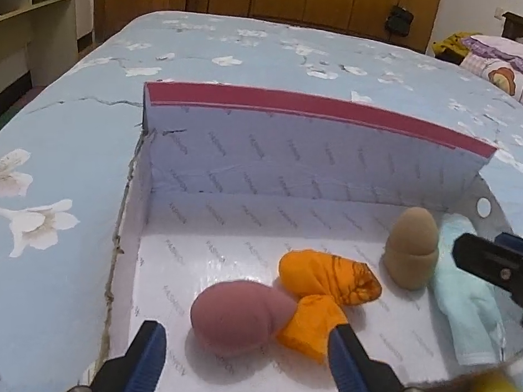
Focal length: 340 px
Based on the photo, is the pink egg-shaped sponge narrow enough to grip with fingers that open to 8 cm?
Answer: yes
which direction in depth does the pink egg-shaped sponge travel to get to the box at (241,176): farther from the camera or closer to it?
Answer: farther
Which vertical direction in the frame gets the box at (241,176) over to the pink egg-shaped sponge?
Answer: down
